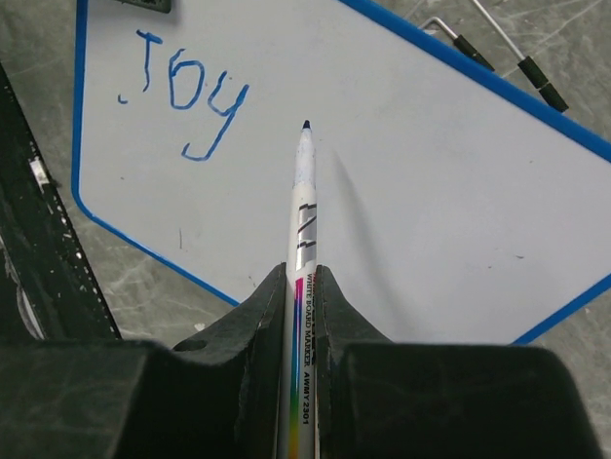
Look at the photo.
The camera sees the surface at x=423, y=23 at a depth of 16 inches.
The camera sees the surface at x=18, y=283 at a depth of 15 inches.
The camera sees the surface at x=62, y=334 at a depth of 15 inches.
